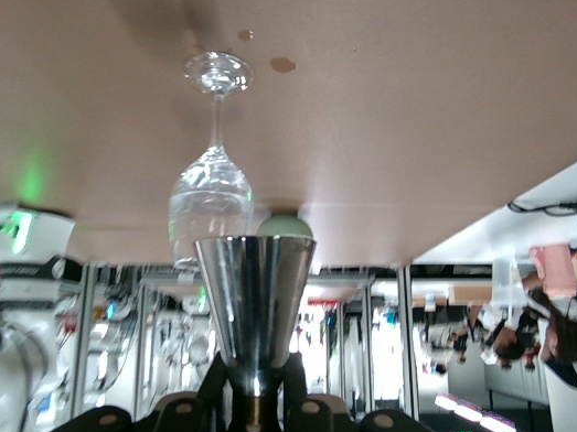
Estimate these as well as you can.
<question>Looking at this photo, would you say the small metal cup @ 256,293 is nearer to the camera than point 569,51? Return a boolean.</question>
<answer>true</answer>
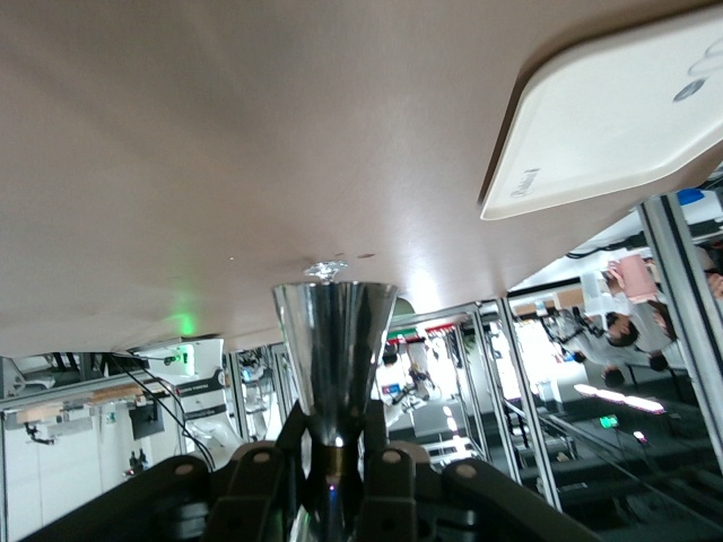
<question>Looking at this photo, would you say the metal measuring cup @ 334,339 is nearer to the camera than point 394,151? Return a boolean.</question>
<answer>true</answer>
